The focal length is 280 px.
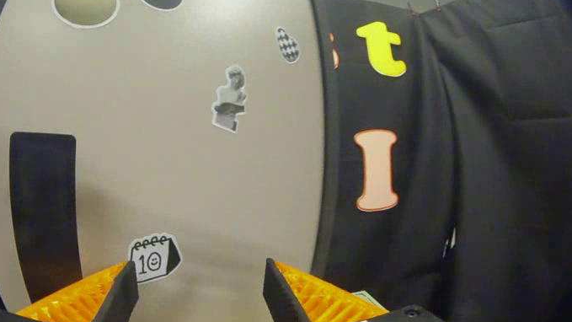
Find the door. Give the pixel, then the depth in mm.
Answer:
[163,138], 155 mm

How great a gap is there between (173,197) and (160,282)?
7.4cm

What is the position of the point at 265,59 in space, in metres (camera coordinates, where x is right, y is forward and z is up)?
(-0.014, 0.240, 0.109)

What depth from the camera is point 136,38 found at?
0.427ft

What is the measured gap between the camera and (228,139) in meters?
0.20

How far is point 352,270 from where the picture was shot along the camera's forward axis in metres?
0.80

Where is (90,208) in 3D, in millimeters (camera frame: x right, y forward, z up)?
(-104, 114, -31)

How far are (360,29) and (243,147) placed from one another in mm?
921

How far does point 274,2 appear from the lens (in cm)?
25.5

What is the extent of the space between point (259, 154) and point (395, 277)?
0.85 m

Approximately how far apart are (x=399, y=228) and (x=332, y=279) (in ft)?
0.94

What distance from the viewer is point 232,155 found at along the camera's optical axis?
208 millimetres

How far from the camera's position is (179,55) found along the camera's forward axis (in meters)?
0.16

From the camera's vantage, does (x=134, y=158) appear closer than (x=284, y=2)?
Yes

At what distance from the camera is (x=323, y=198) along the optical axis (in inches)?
13.48

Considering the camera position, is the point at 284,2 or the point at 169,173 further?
the point at 284,2

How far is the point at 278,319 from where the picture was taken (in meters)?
0.12
